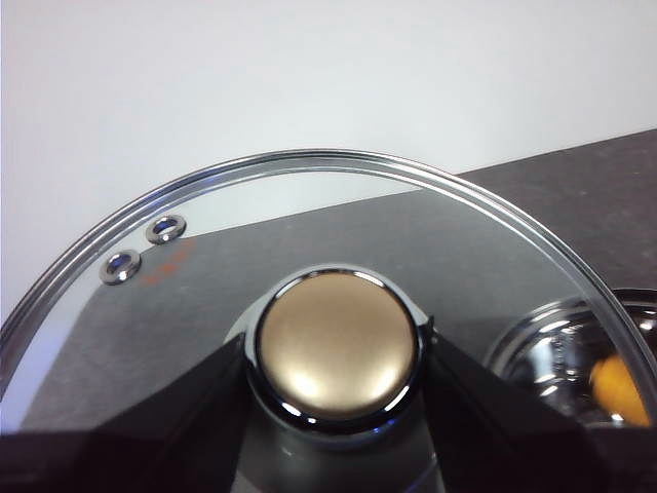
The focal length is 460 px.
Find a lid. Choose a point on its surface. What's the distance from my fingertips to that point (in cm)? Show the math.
Where the fingertips would meet: pixel (336, 341), depth ≈ 13.3 cm
Lid: pixel (283, 293), depth ≈ 11.5 cm
Forward = object depth − fingertip depth = 11.5 − 13.3 = -1.8 cm
Right of the fingertips ≈ -1.3 cm
Down from the fingertips ≈ -1.5 cm
Distance = √(forward² + right² + down²) = √((-1.8)² + (-1.3)² + (-1.5)²) = 2.7 cm
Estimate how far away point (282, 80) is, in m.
0.715
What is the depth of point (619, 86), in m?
0.756
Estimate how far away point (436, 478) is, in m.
0.125
